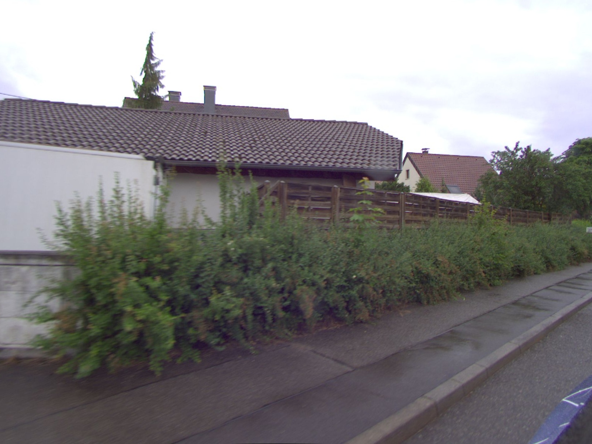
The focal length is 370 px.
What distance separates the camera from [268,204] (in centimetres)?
537

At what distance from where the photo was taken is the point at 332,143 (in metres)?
9.27

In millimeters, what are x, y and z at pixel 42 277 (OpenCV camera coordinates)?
(-2473, 523, 3478)

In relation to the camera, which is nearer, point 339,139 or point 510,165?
point 339,139

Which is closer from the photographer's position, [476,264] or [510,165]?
[476,264]

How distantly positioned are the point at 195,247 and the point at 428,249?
4104 mm

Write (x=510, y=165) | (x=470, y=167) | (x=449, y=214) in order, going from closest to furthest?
(x=449, y=214), (x=510, y=165), (x=470, y=167)

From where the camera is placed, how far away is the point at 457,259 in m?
7.24

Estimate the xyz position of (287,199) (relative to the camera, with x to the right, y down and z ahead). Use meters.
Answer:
(-0.14, -0.34, 5.77)

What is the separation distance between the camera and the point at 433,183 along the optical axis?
3537 cm

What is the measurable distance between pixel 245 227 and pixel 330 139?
5506mm

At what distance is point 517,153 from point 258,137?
14.4m

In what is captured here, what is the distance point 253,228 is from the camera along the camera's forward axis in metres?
4.74

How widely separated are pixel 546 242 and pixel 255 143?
29.4 ft

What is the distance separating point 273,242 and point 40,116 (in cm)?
793

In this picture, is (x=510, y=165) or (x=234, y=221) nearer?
(x=234, y=221)

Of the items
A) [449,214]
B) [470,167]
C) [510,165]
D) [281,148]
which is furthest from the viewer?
[470,167]

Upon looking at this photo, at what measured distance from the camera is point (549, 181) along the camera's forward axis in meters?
15.9

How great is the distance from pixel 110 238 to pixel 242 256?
137 cm

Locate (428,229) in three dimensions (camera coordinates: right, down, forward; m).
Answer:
(2.79, 0.14, 7.89)

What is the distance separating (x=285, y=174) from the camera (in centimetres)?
789

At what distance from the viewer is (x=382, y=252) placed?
236 inches

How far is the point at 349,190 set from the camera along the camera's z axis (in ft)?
21.6
